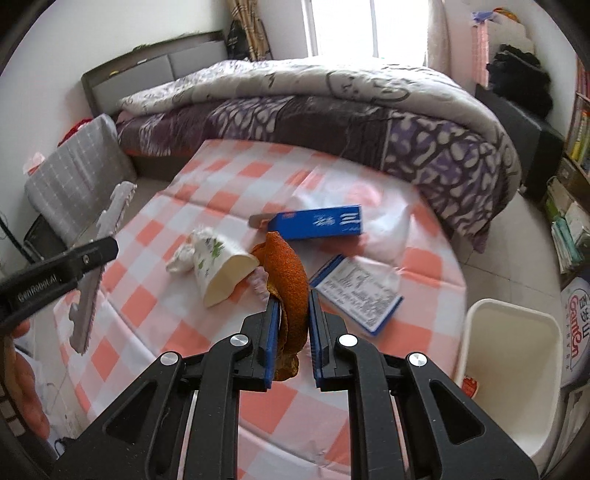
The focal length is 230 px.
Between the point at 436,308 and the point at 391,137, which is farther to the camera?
the point at 391,137

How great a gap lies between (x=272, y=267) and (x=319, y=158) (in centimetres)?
39.7

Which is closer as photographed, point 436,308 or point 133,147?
point 436,308

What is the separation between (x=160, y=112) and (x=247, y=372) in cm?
118.6

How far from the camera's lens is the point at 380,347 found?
20.8cm

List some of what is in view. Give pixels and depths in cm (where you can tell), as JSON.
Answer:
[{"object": "crumpled tissue", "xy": [180, 258], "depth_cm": 29.0}, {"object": "paper cup", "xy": [221, 265], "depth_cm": 24.1}, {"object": "bed", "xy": [313, 110], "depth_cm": 45.8}, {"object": "blue box", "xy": [316, 221], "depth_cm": 27.1}, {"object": "foam strip", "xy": [94, 273]}, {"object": "white bin", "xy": [512, 369]}]

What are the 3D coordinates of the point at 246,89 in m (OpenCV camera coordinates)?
(-0.152, -0.476, 0.587)

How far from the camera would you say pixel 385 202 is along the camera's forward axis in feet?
1.154

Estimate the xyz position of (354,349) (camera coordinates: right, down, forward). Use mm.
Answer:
(20, 37, 70)

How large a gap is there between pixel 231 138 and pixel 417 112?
0.488 m

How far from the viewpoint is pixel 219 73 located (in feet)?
4.230

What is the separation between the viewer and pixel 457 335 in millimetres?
196

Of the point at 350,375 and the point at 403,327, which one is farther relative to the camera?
the point at 403,327

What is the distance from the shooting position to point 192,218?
0.381m

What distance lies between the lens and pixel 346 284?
0.803 ft

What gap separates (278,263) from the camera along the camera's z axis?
113 millimetres

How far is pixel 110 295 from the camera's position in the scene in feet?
0.939

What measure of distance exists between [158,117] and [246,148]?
66.9 cm
